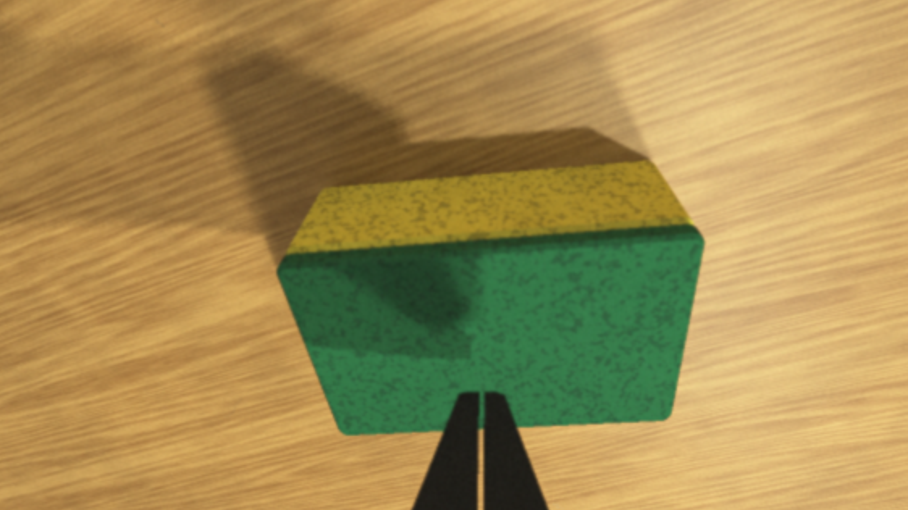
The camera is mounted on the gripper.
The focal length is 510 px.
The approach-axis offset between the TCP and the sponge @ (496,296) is 0.014 metres.
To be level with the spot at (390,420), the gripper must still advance 0.014 metres.
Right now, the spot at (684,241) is 0.056 metres from the gripper tips.
